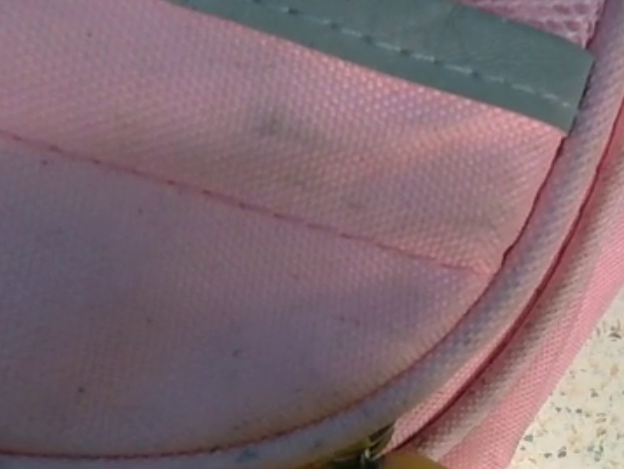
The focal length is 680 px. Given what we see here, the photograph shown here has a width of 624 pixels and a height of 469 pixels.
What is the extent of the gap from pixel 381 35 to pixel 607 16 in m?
0.032

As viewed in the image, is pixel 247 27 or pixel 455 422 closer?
pixel 247 27

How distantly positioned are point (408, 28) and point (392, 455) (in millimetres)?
54

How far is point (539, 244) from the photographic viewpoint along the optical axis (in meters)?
0.089

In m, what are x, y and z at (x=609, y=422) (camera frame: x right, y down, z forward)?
(0.092, 0.058, 0.203)

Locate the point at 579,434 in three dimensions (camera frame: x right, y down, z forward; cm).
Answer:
(8.2, 6.1, 20.1)

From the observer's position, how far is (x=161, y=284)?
78 millimetres

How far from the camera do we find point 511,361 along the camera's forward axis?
10.0cm

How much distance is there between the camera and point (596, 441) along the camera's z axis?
0.202m

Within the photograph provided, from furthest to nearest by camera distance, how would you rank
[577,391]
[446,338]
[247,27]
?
[577,391]
[446,338]
[247,27]

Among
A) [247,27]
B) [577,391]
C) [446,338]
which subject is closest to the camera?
[247,27]

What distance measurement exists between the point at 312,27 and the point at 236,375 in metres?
0.041

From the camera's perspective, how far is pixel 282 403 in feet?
0.276

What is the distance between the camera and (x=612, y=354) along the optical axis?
20.3 centimetres

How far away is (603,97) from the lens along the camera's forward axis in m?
0.083

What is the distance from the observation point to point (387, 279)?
0.085 metres

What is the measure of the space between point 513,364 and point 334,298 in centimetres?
3.4

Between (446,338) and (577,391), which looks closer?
(446,338)

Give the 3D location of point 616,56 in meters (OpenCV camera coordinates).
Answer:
(0.038, -0.022, 0.083)

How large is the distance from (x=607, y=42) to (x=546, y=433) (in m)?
0.147

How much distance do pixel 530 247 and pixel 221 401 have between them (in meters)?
0.044

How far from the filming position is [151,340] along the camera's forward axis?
8.0 cm
